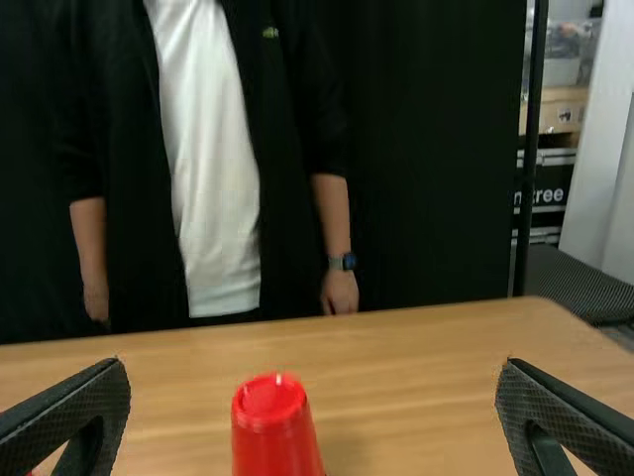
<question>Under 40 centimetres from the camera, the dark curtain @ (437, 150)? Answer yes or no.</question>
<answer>no</answer>
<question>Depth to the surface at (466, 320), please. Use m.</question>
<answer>0.627 metres</answer>
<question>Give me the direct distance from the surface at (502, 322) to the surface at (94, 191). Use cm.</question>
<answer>73.2 centimetres</answer>
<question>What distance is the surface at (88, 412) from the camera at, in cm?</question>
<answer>7.9 centimetres</answer>
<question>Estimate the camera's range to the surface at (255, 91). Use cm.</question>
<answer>63.2 centimetres</answer>
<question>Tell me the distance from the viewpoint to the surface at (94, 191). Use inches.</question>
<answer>27.0 inches</answer>
